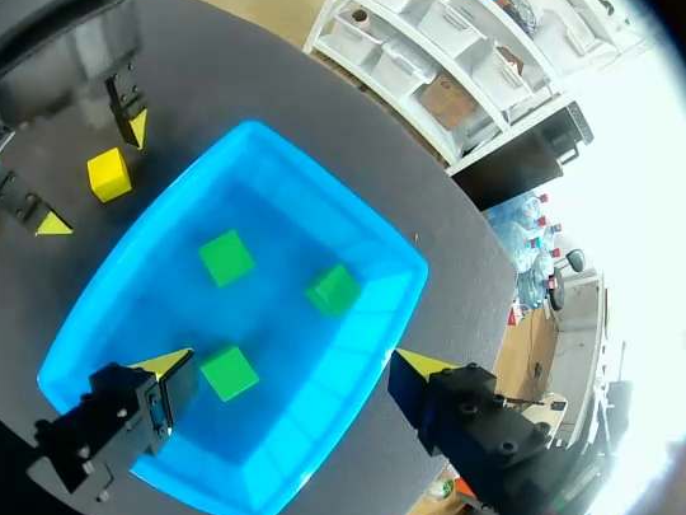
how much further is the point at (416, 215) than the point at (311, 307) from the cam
About 8.1 cm.
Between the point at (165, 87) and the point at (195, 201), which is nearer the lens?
Should be the point at (195, 201).
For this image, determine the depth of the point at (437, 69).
I'd estimate 111.0 cm.
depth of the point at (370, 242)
The camera is 19.7 cm from the point at (370, 242).
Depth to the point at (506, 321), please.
34.0 cm or so.
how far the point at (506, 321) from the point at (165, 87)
Approximately 53.1 cm.
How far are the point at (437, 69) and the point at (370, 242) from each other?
Looks like 143.6 cm.
